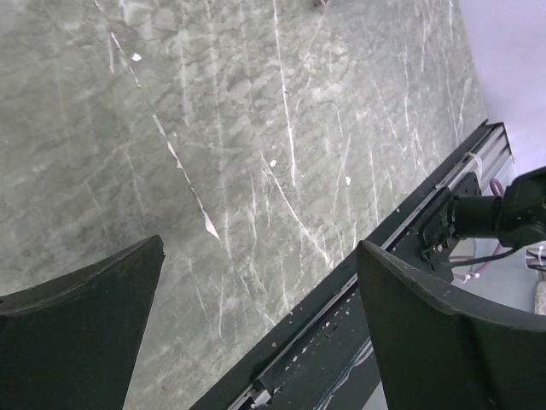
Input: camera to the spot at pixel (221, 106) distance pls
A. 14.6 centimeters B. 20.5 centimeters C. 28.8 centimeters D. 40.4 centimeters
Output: C.
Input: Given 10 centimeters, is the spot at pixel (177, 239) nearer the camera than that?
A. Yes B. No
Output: B.
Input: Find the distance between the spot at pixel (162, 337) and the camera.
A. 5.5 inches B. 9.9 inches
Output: B.
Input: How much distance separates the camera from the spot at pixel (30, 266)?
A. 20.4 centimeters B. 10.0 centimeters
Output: A.
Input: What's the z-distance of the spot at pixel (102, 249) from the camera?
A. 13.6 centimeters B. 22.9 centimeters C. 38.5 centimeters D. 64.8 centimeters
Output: B.
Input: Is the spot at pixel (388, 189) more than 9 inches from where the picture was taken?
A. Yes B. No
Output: A.
